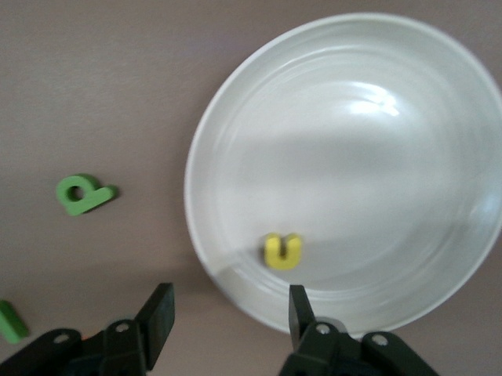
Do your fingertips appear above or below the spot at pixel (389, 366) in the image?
In the image, the fingertips are above the spot at pixel (389, 366).
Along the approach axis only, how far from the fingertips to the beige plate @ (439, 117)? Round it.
Projected onto the approach axis, the distance from the fingertips to the beige plate @ (439, 117) comes to 4 centimetres.
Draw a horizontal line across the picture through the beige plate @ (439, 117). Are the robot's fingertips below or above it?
In the picture, the robot's fingertips are below the beige plate @ (439, 117).
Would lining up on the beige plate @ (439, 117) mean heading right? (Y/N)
Y
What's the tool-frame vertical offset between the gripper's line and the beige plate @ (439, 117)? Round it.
In the gripper's frame, the beige plate @ (439, 117) sits relative to its pointing line, up or down, at 10 centimetres up.
